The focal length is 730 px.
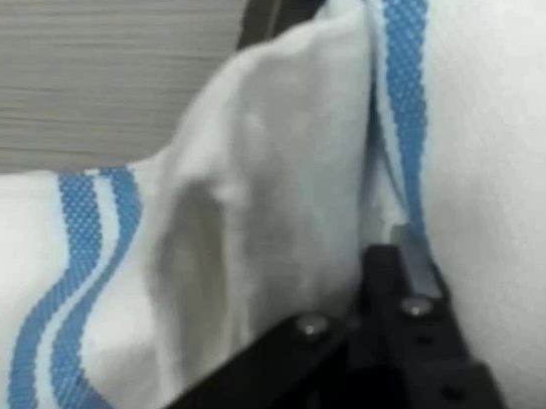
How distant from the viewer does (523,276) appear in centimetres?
11.9

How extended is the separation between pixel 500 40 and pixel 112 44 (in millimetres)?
131

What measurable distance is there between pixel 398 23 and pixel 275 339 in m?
0.062

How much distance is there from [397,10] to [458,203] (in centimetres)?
3.7

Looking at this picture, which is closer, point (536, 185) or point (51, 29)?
point (536, 185)

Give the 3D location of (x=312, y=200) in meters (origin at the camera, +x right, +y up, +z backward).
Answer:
(0.008, 0.001, -0.144)

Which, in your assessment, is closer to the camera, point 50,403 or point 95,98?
point 50,403

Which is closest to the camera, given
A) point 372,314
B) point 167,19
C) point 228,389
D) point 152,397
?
point 228,389

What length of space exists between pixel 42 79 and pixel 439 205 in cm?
14.8

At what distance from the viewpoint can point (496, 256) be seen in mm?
122

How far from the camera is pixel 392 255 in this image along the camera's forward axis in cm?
14.9

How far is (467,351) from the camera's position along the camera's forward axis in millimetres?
110

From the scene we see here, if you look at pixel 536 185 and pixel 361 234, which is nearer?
pixel 536 185

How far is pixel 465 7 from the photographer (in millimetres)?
127

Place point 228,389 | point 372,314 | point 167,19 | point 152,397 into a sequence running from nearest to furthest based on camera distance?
point 228,389 → point 372,314 → point 152,397 → point 167,19

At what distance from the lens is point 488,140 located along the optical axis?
124 millimetres

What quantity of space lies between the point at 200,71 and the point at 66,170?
5.7 centimetres

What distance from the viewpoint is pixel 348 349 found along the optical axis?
0.383 feet

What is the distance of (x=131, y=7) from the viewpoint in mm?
215

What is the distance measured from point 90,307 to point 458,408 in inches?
4.72

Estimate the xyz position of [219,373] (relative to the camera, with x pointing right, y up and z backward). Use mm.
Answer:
(-8, -25, -108)

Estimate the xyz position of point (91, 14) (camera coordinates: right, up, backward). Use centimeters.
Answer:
(-5.4, 5.7, -22.1)

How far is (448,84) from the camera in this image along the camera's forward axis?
129mm
